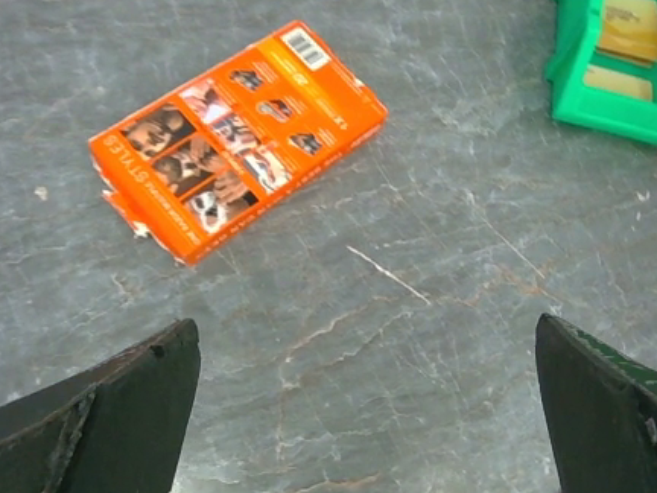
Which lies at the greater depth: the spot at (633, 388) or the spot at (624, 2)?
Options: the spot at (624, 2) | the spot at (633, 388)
the spot at (624, 2)

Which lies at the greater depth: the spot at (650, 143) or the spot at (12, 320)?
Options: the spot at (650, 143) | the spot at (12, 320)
the spot at (650, 143)

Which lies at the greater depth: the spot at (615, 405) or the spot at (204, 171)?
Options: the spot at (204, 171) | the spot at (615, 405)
the spot at (204, 171)

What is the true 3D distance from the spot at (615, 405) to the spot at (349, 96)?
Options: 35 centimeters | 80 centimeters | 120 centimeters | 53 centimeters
35 centimeters

